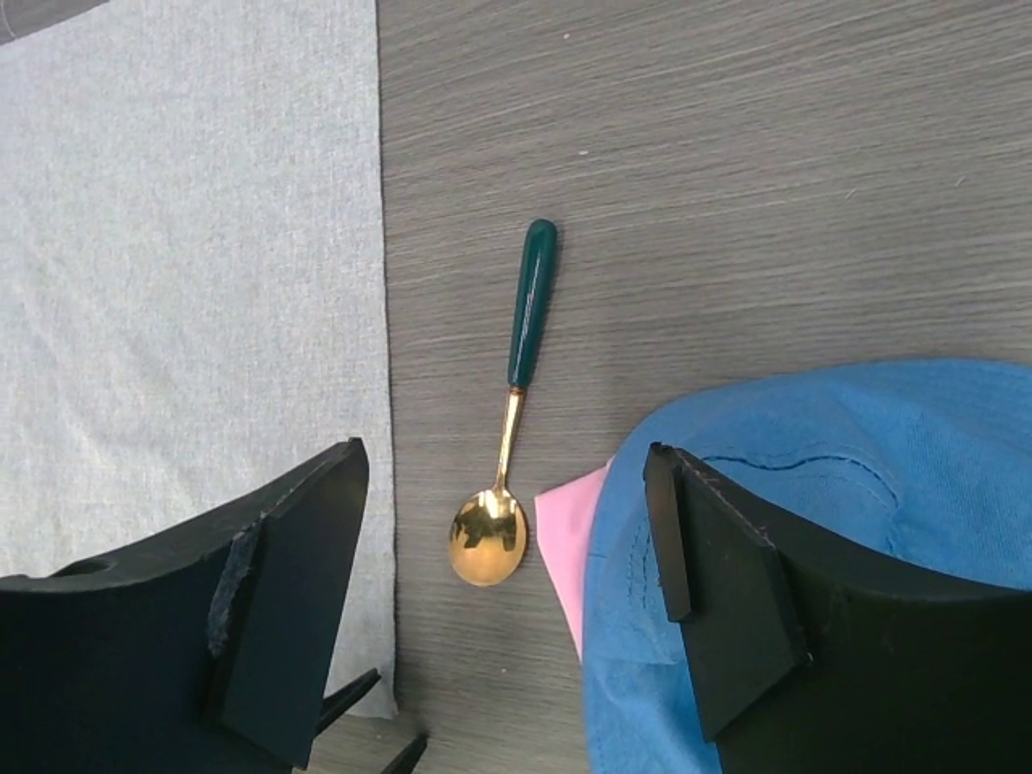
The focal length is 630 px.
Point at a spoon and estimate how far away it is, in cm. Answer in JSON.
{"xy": [489, 528], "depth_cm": 30.6}
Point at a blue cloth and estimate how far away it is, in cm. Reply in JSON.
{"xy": [900, 455], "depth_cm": 17.8}
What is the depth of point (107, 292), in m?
0.470
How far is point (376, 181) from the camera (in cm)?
37.1
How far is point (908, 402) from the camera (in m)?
0.184
